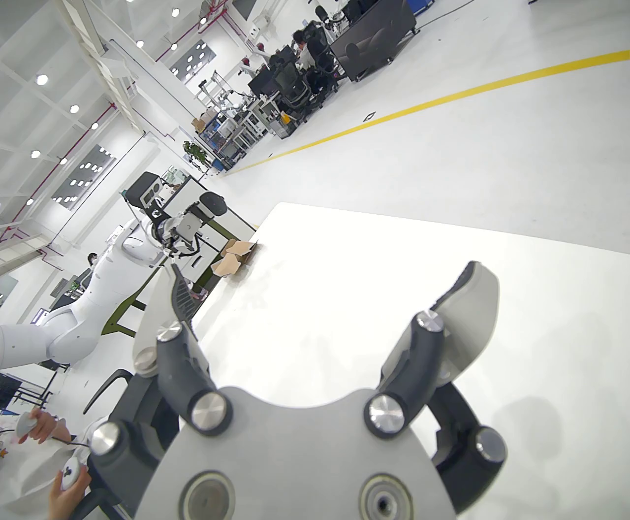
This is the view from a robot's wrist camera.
Which is the closer of the two, pixel (500, 190) or pixel (542, 63)?
Answer:
pixel (500, 190)
Now find how far pixel (94, 96) is from pixel (82, 305). Use feet. Number only.
Answer:
20.6
Quick one: depth of pixel (331, 217)? Use feet. Number only.
Answer:
1.8
I want to know how far pixel (94, 96) is from the camera. Use feet. Number only.
Answer:
14.1
Depth-wise, pixel (130, 59) or pixel (135, 119): which comes first?
Answer:
pixel (130, 59)
In three-dimensional space, how far apart are pixel (331, 217) and pixel (542, 63)? Use feet. Number only.
Answer:
6.1
distance camera pixel (82, 305)
Use feet. Number only.
Answer:
1.7
